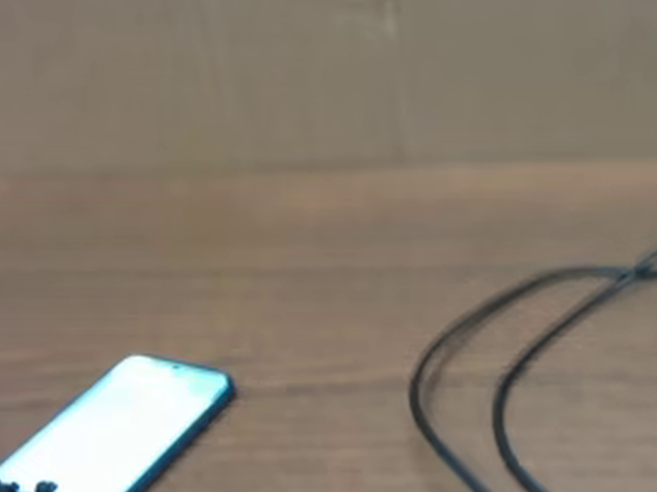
| depth at the spot at <435, 122> | 62 centimeters |
| the spot at <546, 410> depth from viewpoint | 36 centimeters |
| farther one between the spot at <401, 175> and the spot at <214, 330> | The spot at <401, 175> |
| the spot at <81, 180> compared to the spot at <340, 452>, nearer | The spot at <340, 452> |
| the spot at <144, 410> camera distance | 41 centimeters |
| the spot at <546, 410> / the spot at <81, 180> distance | 52 centimeters |
| 3D dist the spot at <435, 122> to the spot at <144, 410> | 33 centimeters |
